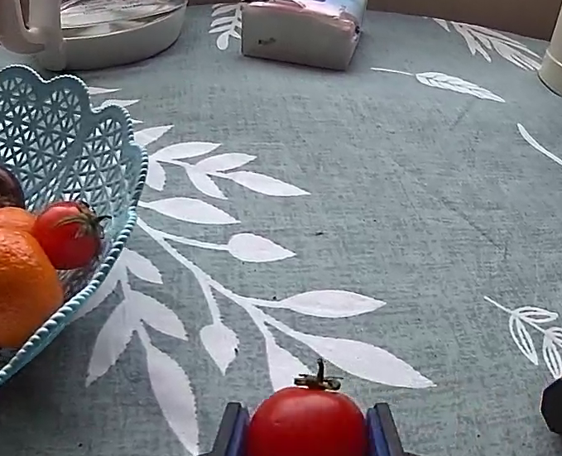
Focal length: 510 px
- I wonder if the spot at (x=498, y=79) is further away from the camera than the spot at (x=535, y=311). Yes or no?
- Yes
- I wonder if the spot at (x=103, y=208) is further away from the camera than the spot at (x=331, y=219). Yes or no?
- No
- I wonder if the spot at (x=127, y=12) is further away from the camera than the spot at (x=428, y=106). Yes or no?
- Yes
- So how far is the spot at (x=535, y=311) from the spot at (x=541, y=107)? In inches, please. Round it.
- 10 inches
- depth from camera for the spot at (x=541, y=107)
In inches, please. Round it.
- 15 inches
